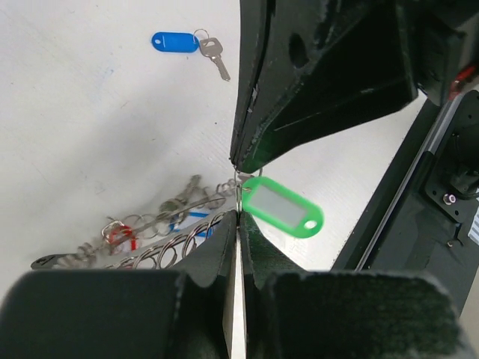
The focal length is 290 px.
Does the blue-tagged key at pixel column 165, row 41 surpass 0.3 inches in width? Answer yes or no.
Yes.
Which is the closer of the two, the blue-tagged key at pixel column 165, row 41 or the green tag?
The green tag.
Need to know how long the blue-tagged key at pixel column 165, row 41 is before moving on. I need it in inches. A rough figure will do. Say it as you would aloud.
Two inches.
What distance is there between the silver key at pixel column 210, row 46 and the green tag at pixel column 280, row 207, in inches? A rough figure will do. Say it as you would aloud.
Nine inches.
